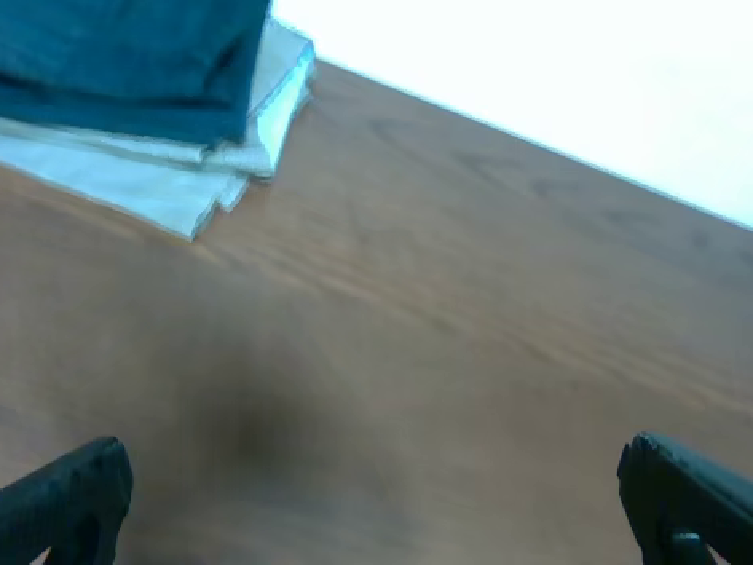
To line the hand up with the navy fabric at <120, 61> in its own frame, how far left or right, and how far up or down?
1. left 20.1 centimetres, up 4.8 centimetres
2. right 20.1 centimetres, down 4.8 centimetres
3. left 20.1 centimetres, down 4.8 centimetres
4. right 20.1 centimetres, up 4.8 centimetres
1.

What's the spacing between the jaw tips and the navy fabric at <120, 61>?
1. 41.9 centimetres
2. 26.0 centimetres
1.

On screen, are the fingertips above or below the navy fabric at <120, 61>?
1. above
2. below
2.

